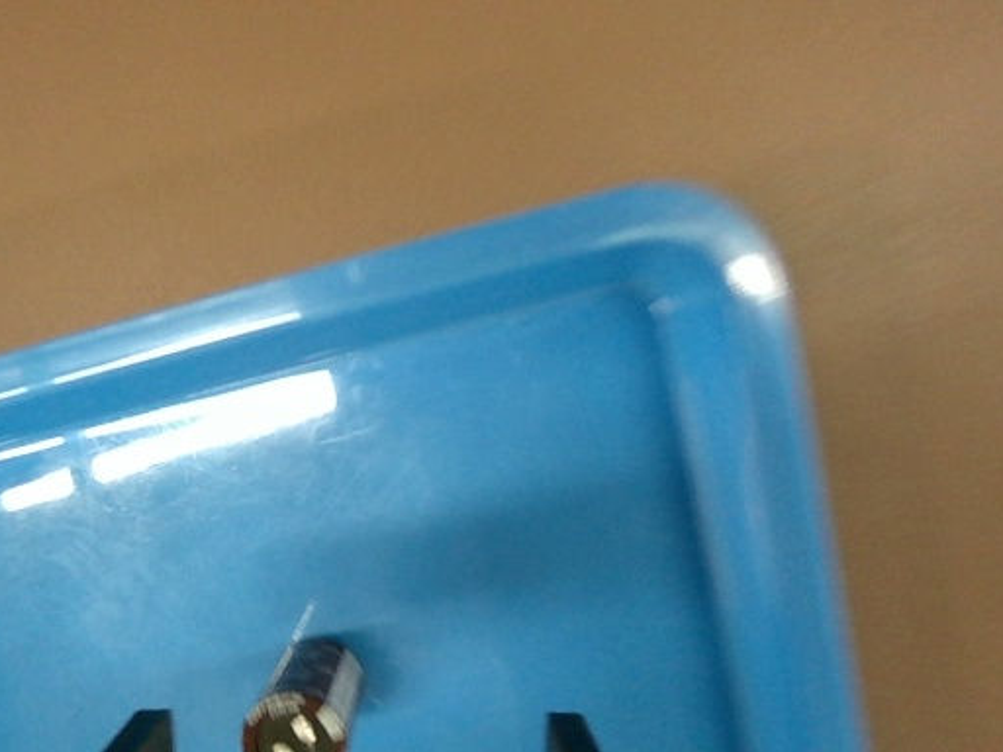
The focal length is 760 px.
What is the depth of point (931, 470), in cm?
23.7
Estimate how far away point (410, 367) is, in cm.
23.8
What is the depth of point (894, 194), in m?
0.225
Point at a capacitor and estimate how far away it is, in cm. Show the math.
Position in the image: (302, 709)
Edge pixels: (264, 692), (350, 735)
Span in the image = √((350 − 264)² + (735 − 692)²) = 96 px
True span ≈ 2.7 cm
Distance from the camera = focal length × true span ÷ span in the image = 760 × 2.7 ÷ 96 = 21.4 cm
